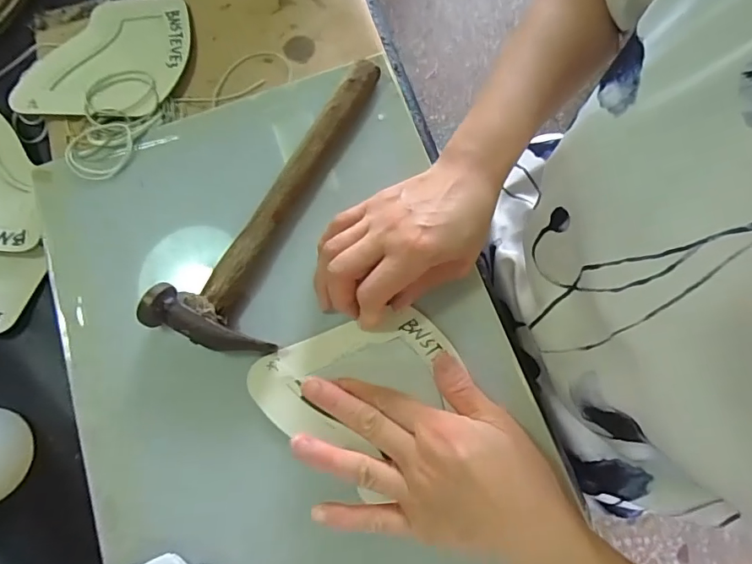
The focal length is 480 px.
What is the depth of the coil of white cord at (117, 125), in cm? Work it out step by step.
Opposite edges: (150, 75), (71, 171)
Actual size ~ 10.0 cm
Apparent size = sqrt((150 - 71)**2 + (171 - 75)**2) = 124 px
Distance = focal length * actual size / apparent size = 480 * 10.0 / 124 = 38.7 cm
